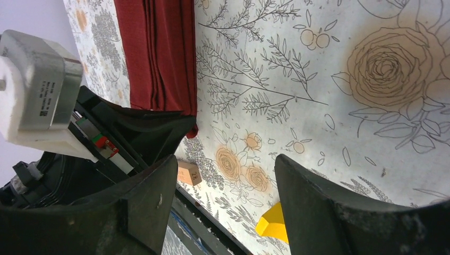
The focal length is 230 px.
Is the dark red cloth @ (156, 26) beyond where the jaws end up after a 5.5 inches advance along their pointing direction? (yes/no) yes
The dark red cloth: left or right of the hand? left
